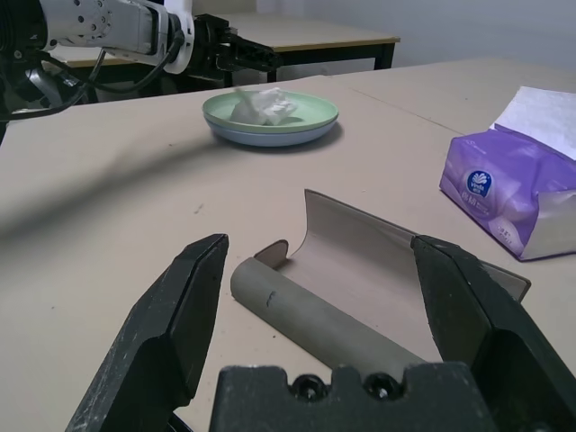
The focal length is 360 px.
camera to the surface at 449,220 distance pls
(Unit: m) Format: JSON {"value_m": 0.319}
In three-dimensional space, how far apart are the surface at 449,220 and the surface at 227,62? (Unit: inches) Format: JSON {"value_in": 11.4}
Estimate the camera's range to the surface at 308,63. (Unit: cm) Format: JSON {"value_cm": 118.2}
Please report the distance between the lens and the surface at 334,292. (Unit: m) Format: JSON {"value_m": 0.245}
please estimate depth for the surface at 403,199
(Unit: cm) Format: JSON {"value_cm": 35.1}
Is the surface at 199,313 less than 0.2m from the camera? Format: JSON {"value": true}
